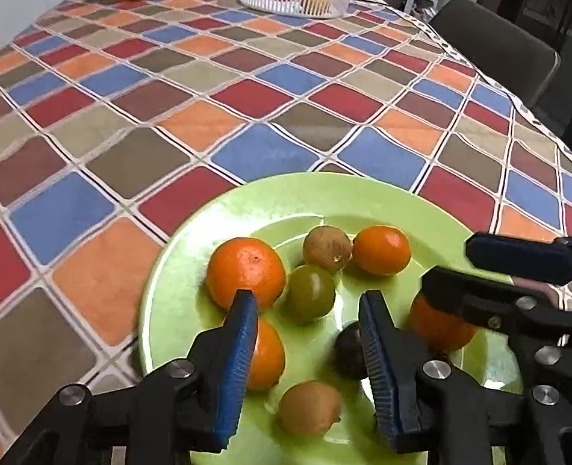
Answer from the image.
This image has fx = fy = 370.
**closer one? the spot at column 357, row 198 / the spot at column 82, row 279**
spot at column 82, row 279

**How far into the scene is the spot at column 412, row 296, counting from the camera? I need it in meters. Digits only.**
0.214

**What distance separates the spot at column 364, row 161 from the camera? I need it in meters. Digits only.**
0.310

